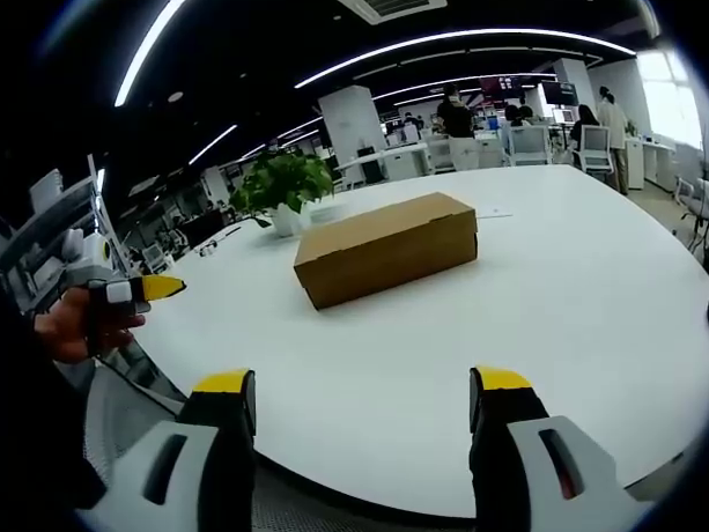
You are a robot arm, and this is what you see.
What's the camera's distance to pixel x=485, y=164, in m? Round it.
The depth is 2.48 meters.
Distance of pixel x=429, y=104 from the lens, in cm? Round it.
489 centimeters.
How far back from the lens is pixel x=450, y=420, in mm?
Roughly 179 millimeters.
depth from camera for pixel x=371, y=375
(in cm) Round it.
26 centimeters, roughly.
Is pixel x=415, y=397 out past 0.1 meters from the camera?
Yes
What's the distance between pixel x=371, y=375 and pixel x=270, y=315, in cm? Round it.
I get 26 centimeters.
